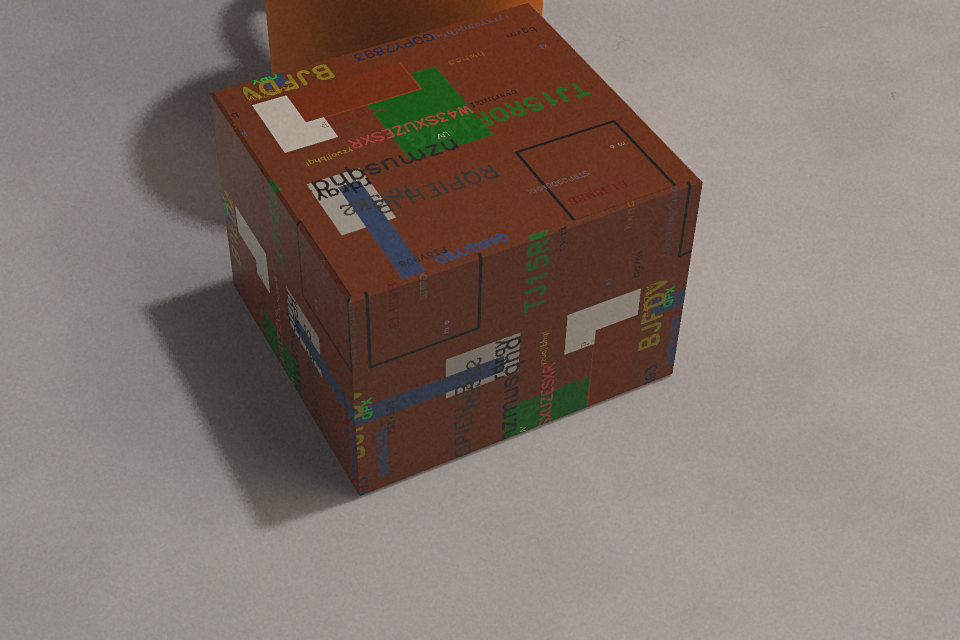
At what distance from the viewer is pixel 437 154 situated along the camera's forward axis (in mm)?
329

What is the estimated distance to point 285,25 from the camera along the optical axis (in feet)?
1.267

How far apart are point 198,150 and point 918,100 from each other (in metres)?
0.207

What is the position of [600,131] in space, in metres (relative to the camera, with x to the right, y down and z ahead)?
(0.026, -0.041, 0.336)

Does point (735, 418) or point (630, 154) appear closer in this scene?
point (630, 154)

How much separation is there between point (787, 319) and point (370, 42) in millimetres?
123

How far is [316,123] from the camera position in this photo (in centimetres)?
33.6

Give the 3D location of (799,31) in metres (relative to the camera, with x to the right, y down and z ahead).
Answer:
(0.098, -0.088, 0.471)

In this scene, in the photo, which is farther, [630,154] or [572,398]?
[572,398]

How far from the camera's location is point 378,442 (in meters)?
0.330

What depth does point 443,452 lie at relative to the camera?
1.126 feet

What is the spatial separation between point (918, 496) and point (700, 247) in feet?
0.299

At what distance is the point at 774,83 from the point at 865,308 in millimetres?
95

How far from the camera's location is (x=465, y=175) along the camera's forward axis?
32.4 centimetres

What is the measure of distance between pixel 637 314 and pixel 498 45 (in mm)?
71

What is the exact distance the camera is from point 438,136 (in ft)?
1.093

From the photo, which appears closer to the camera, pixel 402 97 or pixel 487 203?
pixel 487 203

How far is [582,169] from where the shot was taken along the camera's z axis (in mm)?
326

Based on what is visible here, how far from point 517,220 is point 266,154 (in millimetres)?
57

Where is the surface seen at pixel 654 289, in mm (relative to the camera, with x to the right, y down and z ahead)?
(39, -7, 342)

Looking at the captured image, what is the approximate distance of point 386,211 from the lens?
315 mm
